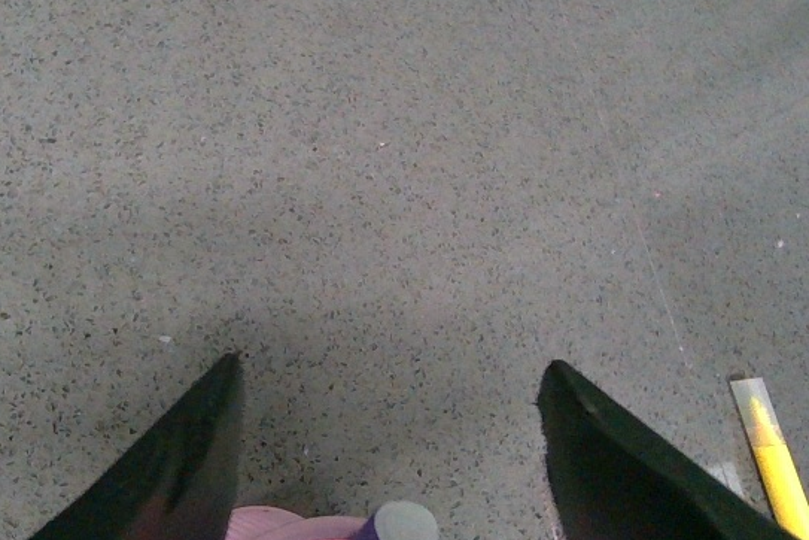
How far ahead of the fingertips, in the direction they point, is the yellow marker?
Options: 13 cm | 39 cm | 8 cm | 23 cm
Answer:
13 cm
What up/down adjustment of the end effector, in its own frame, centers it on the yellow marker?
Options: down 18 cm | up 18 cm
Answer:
down 18 cm
